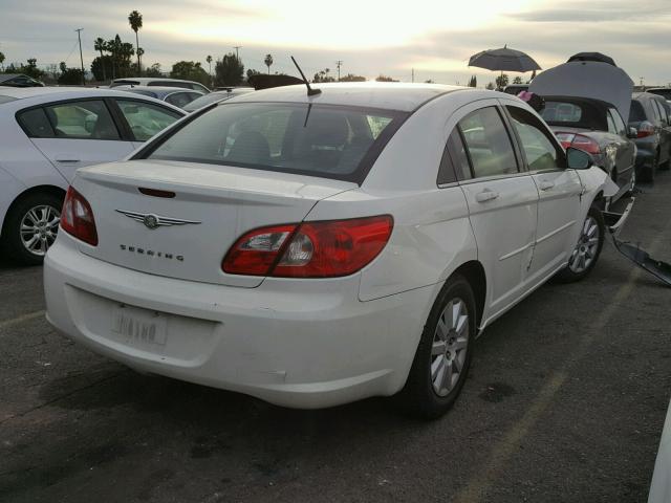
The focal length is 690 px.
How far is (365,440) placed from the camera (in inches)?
124

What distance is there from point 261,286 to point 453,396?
1.31 meters

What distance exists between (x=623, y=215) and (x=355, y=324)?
14.6ft

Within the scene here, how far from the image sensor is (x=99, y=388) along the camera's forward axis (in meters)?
3.64

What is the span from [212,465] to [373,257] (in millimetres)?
1134

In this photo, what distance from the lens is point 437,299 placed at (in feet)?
10.2

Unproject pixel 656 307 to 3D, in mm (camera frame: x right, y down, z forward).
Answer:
(2480, 433, 5289)

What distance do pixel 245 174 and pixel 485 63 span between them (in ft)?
43.8

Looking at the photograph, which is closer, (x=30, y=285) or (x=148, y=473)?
(x=148, y=473)

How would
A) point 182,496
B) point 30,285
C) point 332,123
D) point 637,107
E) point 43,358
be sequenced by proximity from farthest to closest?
point 637,107, point 30,285, point 43,358, point 332,123, point 182,496

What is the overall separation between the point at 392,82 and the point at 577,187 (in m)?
1.78

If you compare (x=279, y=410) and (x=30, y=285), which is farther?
(x=30, y=285)

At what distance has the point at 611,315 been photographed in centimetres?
509

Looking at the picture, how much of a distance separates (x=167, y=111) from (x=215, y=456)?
493cm

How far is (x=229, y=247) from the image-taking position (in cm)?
269

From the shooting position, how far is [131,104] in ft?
22.6

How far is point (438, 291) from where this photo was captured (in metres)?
3.07

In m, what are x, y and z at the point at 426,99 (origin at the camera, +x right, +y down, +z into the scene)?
(0.47, -0.78, 3.52)

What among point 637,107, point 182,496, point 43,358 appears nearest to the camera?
point 182,496

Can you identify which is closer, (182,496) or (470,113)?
(182,496)

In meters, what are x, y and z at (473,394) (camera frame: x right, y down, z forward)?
(0.74, 0.77, 3.69)

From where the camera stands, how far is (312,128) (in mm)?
3426

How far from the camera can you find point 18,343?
14.0ft
